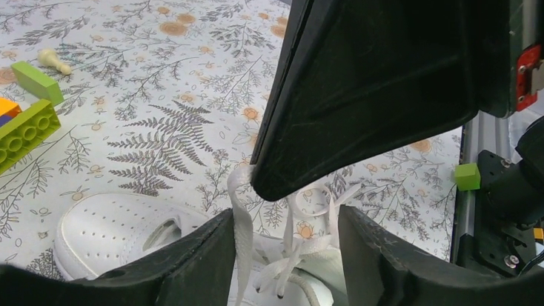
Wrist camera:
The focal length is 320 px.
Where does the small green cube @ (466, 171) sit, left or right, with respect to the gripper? right
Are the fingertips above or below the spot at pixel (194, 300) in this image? above
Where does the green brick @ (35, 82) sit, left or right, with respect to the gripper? left
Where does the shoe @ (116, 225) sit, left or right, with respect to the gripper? left
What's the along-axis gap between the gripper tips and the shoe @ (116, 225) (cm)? 2.9 cm
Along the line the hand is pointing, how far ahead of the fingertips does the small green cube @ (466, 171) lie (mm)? 185 mm
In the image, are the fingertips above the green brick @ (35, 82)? no
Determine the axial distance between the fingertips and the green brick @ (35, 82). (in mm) 198 mm
